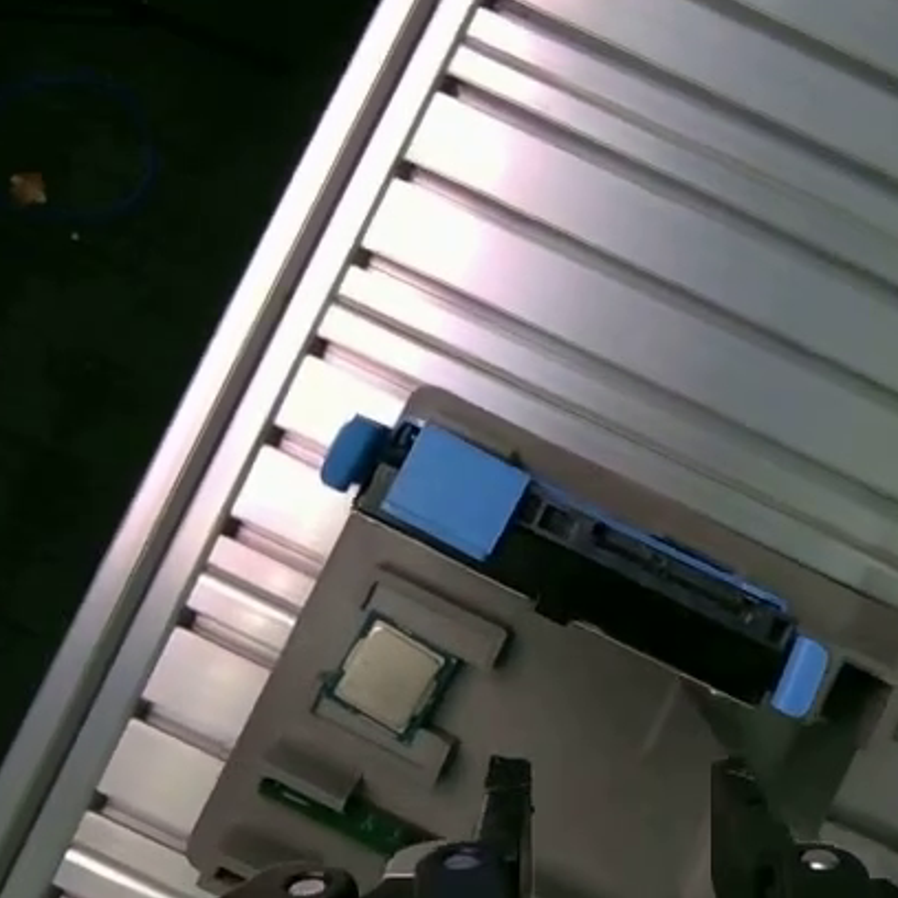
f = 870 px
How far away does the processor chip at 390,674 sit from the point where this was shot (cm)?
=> The camera is 32.5 centimeters from the processor chip at 390,674.
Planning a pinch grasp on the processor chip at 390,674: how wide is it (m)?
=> 0.035 meters or so.
